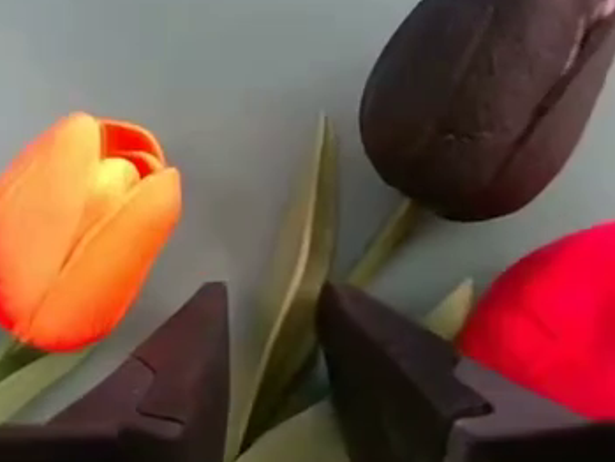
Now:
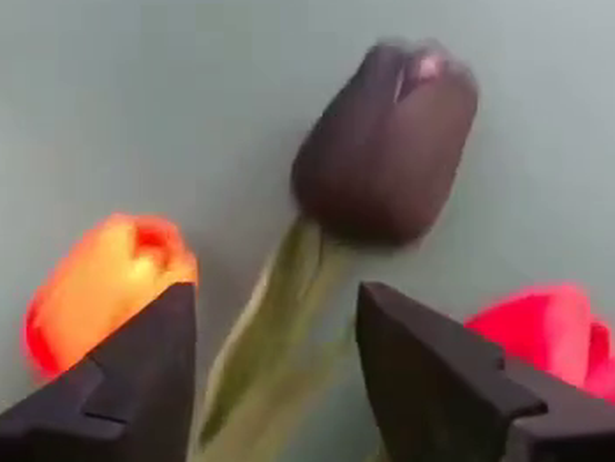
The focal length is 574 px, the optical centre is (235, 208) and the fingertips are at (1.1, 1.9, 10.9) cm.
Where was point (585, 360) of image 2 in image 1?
out of view
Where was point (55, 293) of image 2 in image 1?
[0, 202]
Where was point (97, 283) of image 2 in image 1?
[54, 191]
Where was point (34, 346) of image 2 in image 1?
out of view
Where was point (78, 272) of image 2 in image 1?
[29, 180]
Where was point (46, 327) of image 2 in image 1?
out of view
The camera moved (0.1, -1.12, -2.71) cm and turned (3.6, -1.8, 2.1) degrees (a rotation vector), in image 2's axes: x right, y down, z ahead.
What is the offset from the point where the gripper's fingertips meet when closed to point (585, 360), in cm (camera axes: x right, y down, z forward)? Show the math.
In image 1: out of view, so can't triangulate
Estimated depth ~ 9.3 cm
Right of the camera = (x - centre x) * depth / focal length = (585 - 235) * 9.3 / 574 = 5.7 cm
Down from the camera = (y - centre y) * depth / focal length = (360 - 208) * 9.3 / 574 = 2.5 cm
From the fingertips = (right, down, depth) - fingertips = (5.7, 2.5, 9.3) - (1.1, 1.9, 10.9) = (4.6, 0.6, -1.6) cm
Between the fingers? maybe
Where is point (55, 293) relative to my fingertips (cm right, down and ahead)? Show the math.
In image 1: (0, 202)
Lens distortion: small
Without the rotation = (0, 202) rotated by (-3.6, 1.8, -2.1) degrees = (21, 246)
Parallax in y = 246 - 293 = -47 px
Pixels from centre = 246 - 208 = 38 px
Depth = (focal length * move down - pixels from centre * move ahead) / parallax = (574 * (-1.12) - 38 * (-2.71)) / (-47) = (-642.88 - (-102.98)) / (-47) = -539.9 / (-47) = 11.5 cm
Right of the camera = (x - centre x) * depth / focal length = (55 - 235) * 11.5 / 574 = -3.6 cm
Down from the camera = (y - centre y) * depth / focal length = (293 - 208) * 11.5 / 574 = 1.7 cm
From the fingertips = (right, down, depth) - fingertips = (-3.6, 1.7, 11.5) - (1.1, 1.9, 10.9) = (-4.7, -0.2, 0.6) cm
Between the fingers? maybe
